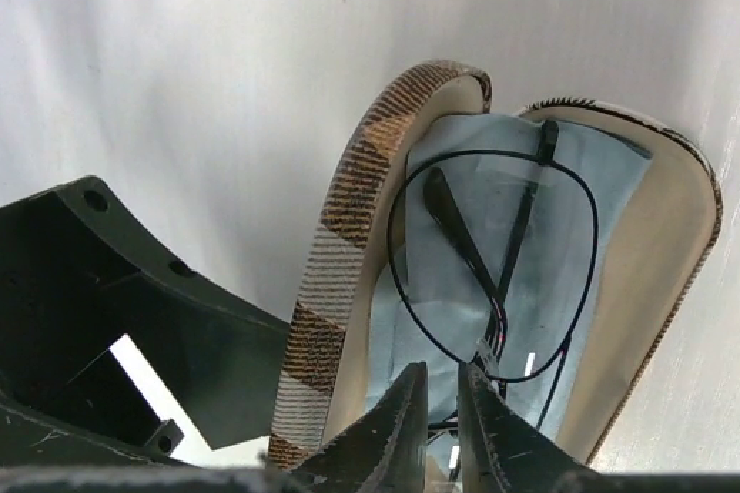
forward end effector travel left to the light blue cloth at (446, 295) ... 1.8 centimeters
